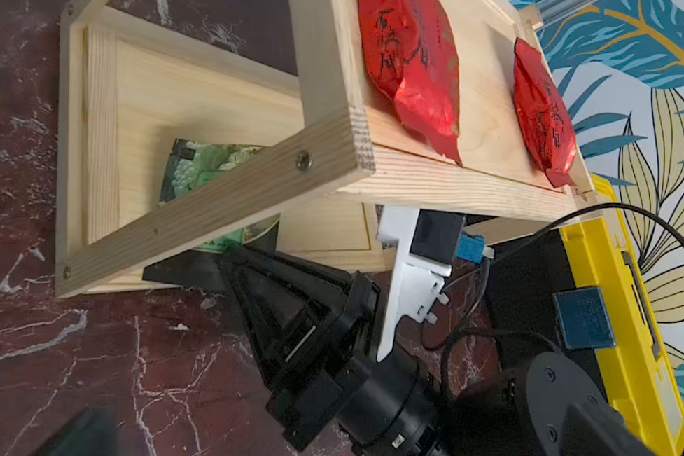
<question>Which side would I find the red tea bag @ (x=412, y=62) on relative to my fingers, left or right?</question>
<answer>right</answer>
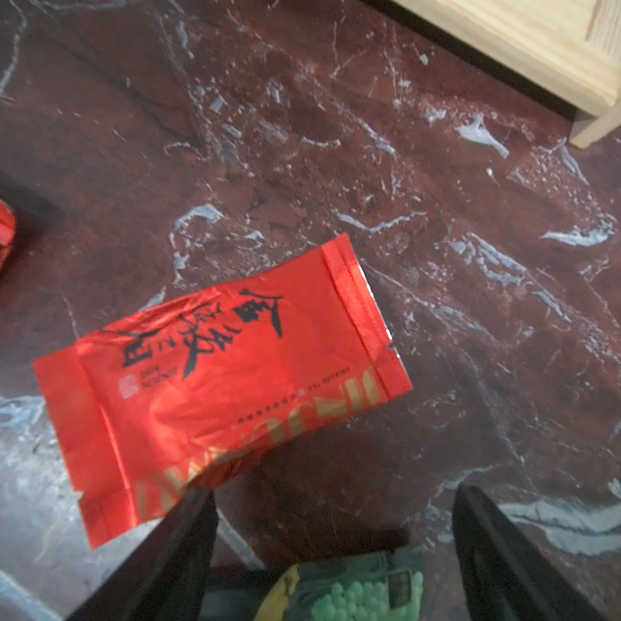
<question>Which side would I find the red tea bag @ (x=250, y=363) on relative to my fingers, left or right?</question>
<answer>left</answer>
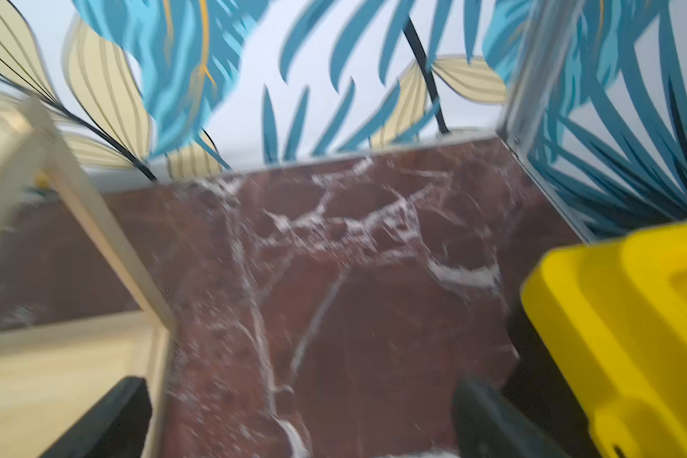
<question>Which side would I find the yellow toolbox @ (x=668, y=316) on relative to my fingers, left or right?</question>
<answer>right</answer>
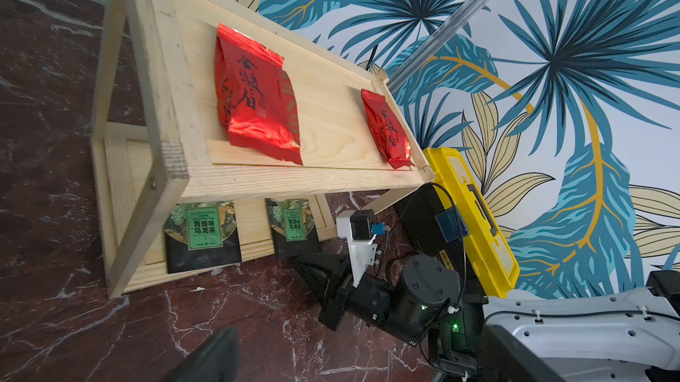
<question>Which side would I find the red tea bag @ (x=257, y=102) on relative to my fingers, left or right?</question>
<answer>left</answer>
